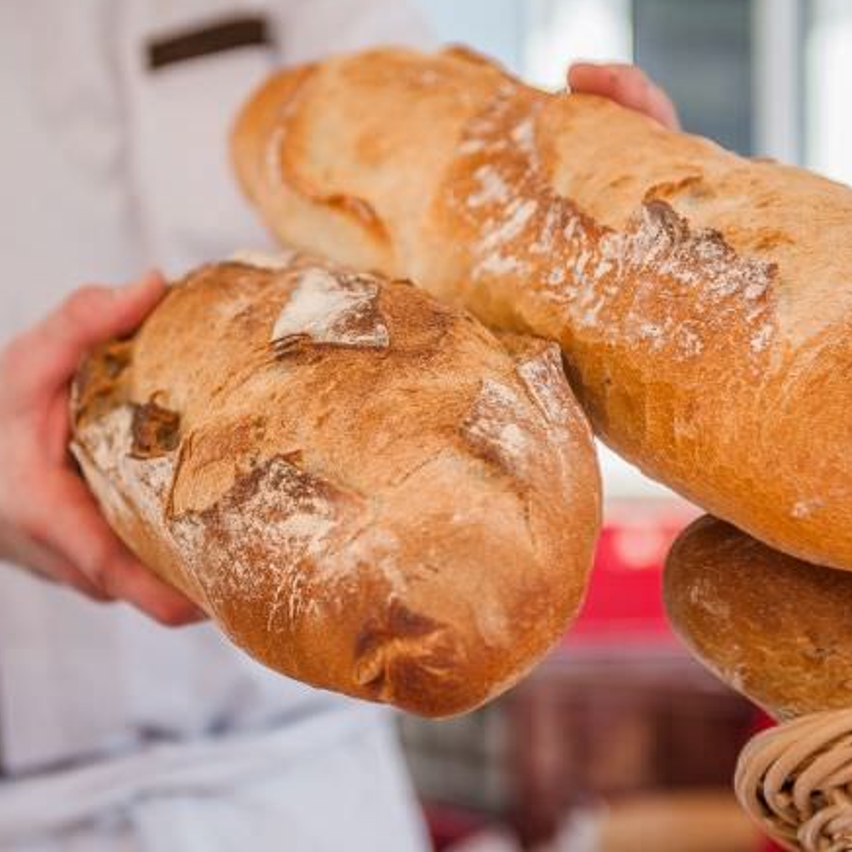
The real-world width of the loaf of bread located at (346, 477) is close to 145 mm.
